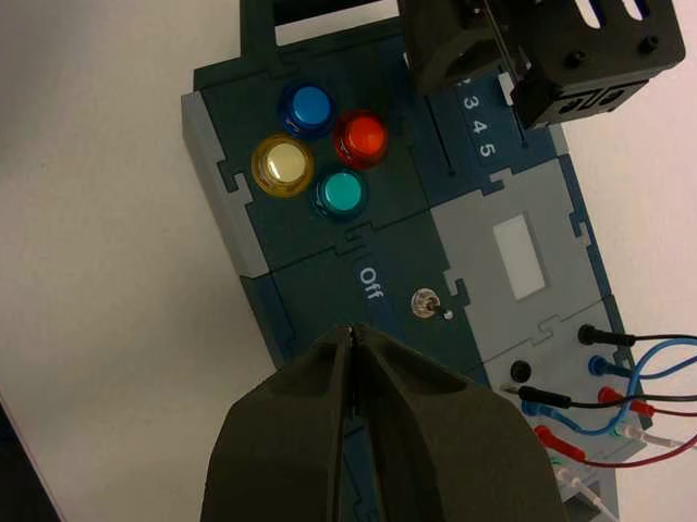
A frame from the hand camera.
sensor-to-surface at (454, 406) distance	8 cm
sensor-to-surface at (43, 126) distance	28 cm
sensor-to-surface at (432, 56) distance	19 cm
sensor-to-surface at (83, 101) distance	29 cm
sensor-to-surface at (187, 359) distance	31 cm
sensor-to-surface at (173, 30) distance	31 cm
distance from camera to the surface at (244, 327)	32 cm
